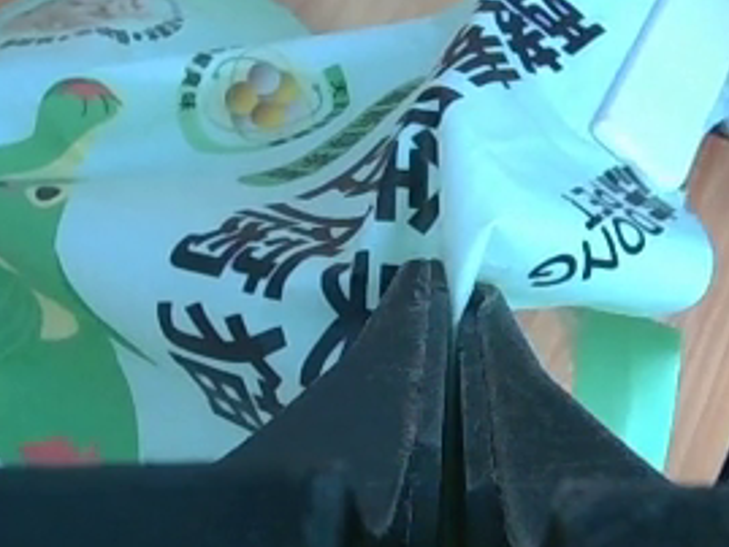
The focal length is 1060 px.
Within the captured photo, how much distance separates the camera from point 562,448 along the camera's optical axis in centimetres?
8.6

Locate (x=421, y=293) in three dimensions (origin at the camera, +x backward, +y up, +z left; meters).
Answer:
(-0.131, -0.002, -0.007)

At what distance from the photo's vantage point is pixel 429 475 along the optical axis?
0.278ft

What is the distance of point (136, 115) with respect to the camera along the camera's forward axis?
238 millimetres

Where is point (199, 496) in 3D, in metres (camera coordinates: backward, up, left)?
(-0.036, -0.007, 0.005)

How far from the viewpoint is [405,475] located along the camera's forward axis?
80 millimetres

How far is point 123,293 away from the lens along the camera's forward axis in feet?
0.648

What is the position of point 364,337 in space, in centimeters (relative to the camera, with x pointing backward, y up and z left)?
(-11.6, -0.7, 0.0)

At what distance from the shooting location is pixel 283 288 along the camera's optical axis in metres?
0.170

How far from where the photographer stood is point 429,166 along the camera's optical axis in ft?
0.524

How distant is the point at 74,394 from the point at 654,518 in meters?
0.220

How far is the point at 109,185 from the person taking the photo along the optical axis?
22.1 centimetres

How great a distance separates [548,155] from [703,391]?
0.856 feet

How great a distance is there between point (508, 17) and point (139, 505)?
0.161 metres

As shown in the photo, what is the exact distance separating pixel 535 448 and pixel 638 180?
0.099m

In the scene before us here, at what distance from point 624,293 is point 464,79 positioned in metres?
0.044

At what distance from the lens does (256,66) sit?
233 millimetres
